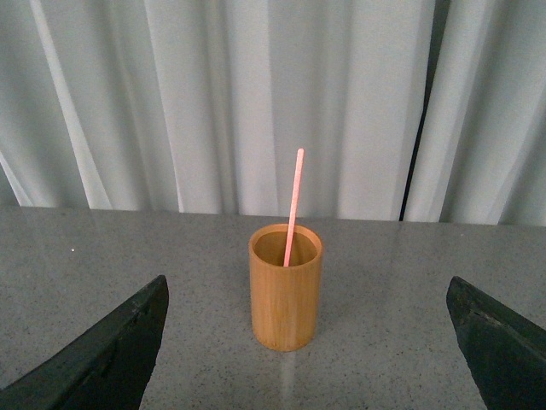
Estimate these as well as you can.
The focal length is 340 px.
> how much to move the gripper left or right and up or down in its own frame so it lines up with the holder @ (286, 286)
Right 4 millimeters, down 172 millimeters.
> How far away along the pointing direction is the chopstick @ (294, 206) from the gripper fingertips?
269 millimeters.
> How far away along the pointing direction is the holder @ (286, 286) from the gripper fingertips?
185 millimeters.
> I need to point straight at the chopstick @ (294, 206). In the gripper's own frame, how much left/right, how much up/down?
Right 15 millimeters, down 125 millimeters.
